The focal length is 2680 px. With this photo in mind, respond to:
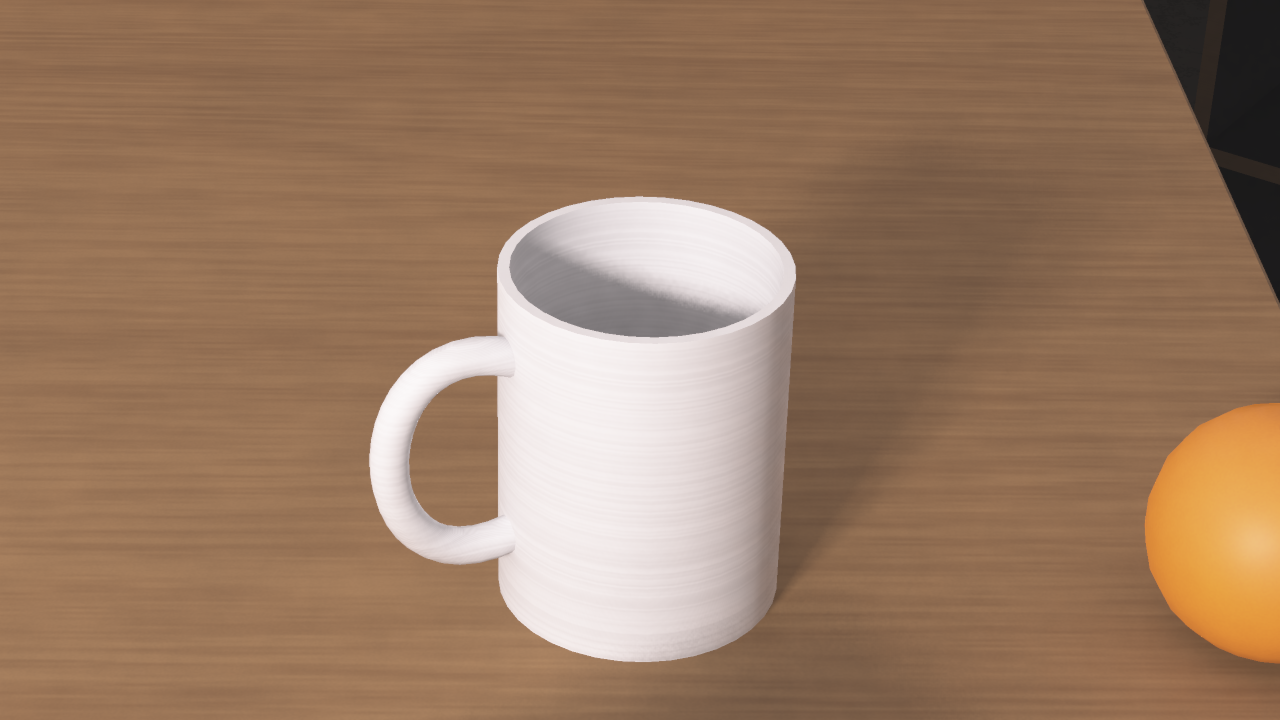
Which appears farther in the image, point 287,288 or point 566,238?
point 287,288

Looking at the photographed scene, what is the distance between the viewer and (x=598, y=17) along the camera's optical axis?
104.2 cm

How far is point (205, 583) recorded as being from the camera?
2.366ft

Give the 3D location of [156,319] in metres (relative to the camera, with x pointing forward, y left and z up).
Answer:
(0.839, 0.151, 0.013)

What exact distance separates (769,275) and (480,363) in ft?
0.27

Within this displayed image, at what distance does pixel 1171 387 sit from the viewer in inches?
32.25

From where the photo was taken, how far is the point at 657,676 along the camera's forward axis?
27.23 inches

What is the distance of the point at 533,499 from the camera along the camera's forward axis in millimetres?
684

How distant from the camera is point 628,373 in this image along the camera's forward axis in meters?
0.65

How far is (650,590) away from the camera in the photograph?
685 mm

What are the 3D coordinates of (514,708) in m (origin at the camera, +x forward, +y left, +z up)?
(0.679, 0.032, -0.088)

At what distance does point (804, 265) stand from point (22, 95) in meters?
0.30

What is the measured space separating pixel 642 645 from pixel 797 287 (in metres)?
0.20

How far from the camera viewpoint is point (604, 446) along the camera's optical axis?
663 millimetres

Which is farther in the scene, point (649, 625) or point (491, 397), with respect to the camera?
point (491, 397)

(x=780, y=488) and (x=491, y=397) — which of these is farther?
(x=491, y=397)

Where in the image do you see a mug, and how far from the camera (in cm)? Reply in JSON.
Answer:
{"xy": [621, 428], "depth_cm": 66.0}

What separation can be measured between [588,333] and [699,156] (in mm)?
303
